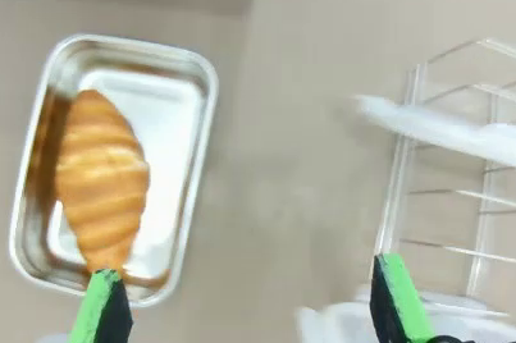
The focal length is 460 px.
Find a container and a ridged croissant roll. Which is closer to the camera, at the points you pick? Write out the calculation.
Container: pixel (163, 86), depth ≈ 36.7 cm
Ridged croissant roll: pixel (103, 172), depth ≈ 32.1 cm
Compare the depths: 32.1 < 36.7
Closer to the camera: ridged croissant roll
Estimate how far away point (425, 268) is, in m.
0.367
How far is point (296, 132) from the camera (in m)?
0.370
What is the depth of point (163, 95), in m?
0.366
